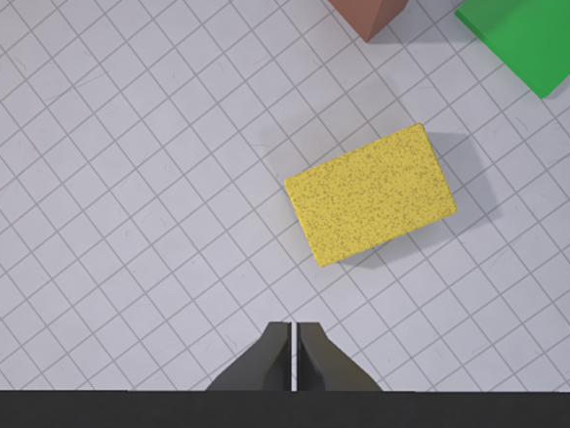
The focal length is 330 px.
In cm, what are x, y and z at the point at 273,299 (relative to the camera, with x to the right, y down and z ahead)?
(-1.0, 7.4, 28.6)

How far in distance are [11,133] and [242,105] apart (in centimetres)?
20.9

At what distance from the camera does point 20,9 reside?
0.29 meters

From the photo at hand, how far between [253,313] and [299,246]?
7.1cm

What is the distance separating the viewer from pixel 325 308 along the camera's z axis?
0.930ft

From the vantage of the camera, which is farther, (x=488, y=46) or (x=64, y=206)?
(x=64, y=206)

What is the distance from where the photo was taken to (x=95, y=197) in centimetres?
29.4

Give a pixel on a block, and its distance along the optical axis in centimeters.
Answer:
[369, 0], 22.4 centimeters

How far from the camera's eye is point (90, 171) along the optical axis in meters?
0.29

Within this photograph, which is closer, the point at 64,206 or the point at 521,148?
the point at 521,148

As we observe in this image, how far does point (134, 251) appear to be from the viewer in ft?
0.96

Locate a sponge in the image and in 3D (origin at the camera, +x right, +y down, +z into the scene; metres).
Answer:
(370, 194), at (0.065, -0.014, 0.247)

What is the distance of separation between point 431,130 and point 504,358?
20.1 centimetres

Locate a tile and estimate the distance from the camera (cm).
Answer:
(538, 24), 25.6 cm

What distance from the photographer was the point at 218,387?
8.0cm

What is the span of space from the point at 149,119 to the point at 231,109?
0.238 ft

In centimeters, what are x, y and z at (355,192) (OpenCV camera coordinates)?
(5.4, -1.7, 24.7)

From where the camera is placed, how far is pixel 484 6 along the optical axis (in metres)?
0.26

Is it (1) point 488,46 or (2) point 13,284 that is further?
(2) point 13,284

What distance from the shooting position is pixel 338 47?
274 millimetres
